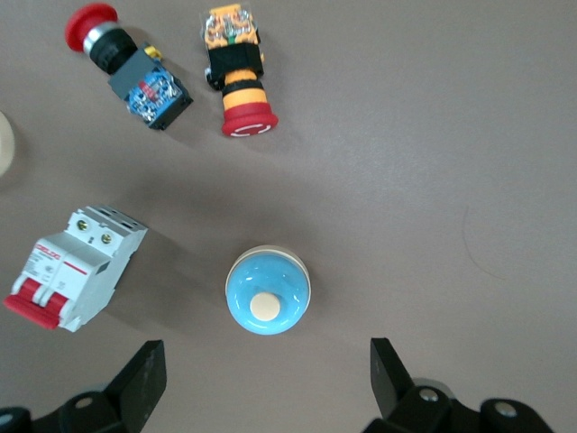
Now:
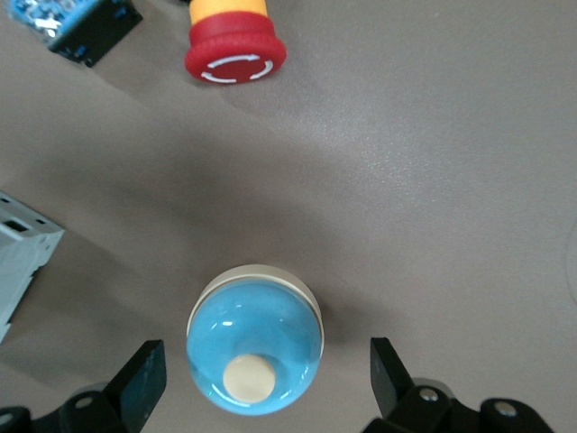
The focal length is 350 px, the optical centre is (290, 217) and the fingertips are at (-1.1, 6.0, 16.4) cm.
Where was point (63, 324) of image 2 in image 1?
[147, 288]
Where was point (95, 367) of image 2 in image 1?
[167, 316]
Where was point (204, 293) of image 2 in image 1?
[235, 263]
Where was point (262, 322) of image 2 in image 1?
[272, 276]
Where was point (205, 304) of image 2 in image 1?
[236, 268]
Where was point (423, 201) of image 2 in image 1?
[369, 200]
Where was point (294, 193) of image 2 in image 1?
[287, 199]
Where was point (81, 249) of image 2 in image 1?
[158, 240]
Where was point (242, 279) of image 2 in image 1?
[258, 252]
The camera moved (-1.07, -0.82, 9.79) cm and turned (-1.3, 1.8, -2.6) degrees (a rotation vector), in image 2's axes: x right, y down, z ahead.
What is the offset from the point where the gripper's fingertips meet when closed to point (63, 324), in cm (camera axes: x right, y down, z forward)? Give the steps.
Match in image 1: (147, 288)
Lens distortion: small
With the camera's turn undone = (147, 288) rotated by (1.3, -1.8, 2.6) degrees = (132, 274)
Parallax in x = 132 - 63 = 69 px
Pixels from centre = 132 - 290 = -158 px
Depth = (focal length * move right - pixels from centre * move ahead) / parallax = (350 * (-1.07) - (-158) * 9.79) / 69 = (-374.5 - (-1546.82)) / 69 = 1172.32 / 69 = 17.0 cm
Right of the camera = (x - centre x) * depth / focal length = (63 - 290) * 17.0 / 350 = -11.0 cm
Down from the camera = (y - centre y) * depth / focal length = (324 - 217) * 17.0 / 350 = 5.2 cm
From the fingertips = (right, down, depth) - fingertips = (-11.0, 5.2, 17.0) - (-1.1, 6.0, 16.4) = (-9.9, -0.8, 0.6) cm
Would the fingertips close on that exact spot? no
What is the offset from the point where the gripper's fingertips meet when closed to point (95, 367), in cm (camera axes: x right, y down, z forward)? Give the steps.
Match in image 1: (167, 316)
Lens distortion: small
With the camera's turn undone = (167, 316) rotated by (1.3, -1.8, 2.6) degrees = (151, 303)
Parallax in y = 303 - 367 = -64 px
Pixels from centre = 303 - 217 = 86 px
Depth = (focal length * move down - pixels from centre * move ahead) / parallax = (350 * (-0.82) - 86 * 9.79) / (-64) = (-287 - 841.94) / (-64) = -1128.94 / (-64) = 17.6 cm
Right of the camera: about -9.9 cm
Down from the camera: about 7.7 cm
From the fingertips = (right, down, depth) - fingertips = (-9.9, 7.7, 17.6) - (-1.1, 6.0, 16.4) = (-8.8, 1.7, 1.2) cm
Would the fingertips close on that exact spot? no
